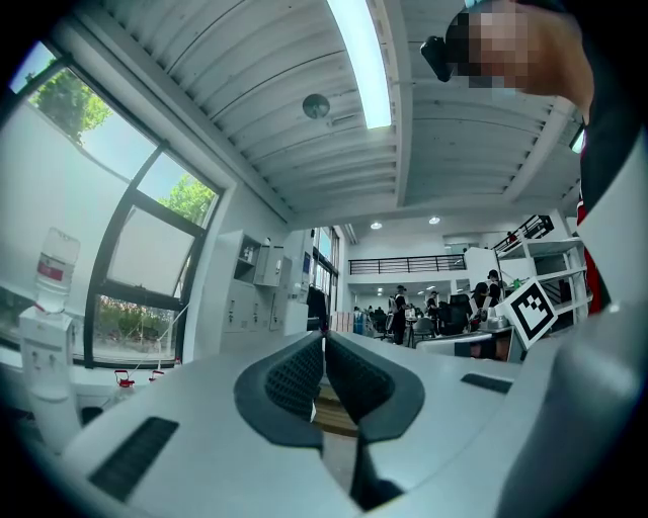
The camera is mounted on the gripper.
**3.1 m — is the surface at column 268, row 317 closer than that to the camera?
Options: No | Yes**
Yes

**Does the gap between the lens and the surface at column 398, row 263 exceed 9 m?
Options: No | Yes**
No

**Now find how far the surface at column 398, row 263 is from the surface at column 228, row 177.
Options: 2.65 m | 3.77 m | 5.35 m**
5.35 m

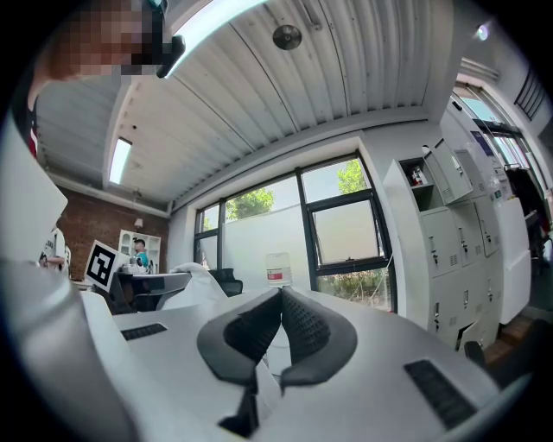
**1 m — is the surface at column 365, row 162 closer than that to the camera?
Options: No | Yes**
No

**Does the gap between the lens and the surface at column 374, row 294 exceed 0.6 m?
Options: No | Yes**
Yes

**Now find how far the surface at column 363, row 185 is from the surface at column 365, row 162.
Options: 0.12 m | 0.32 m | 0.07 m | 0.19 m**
0.32 m

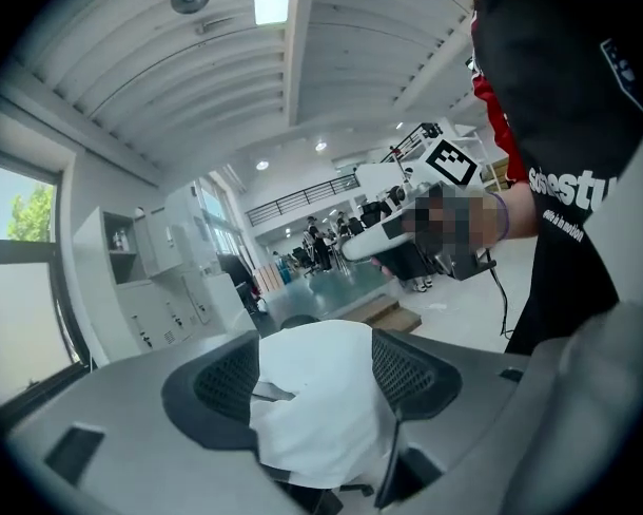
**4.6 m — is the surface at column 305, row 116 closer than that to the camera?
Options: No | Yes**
Yes

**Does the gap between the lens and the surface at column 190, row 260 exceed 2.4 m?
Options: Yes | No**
No

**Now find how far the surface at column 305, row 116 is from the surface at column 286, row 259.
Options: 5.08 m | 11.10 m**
5.08 m

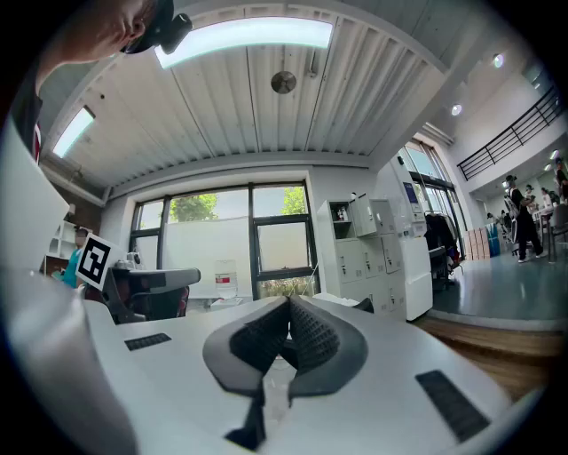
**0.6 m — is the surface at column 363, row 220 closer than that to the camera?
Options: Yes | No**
No

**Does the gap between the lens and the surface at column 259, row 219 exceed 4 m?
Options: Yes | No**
No

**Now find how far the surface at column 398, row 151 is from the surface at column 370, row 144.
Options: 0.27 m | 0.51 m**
0.51 m

